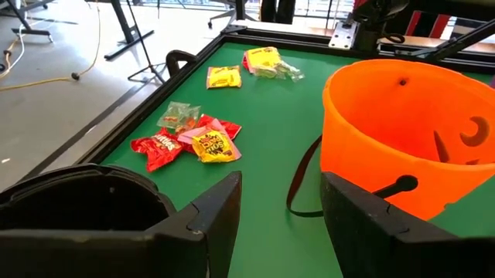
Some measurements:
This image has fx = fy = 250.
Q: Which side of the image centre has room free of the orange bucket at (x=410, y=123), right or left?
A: left
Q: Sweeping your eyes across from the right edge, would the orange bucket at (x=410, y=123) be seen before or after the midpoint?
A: before
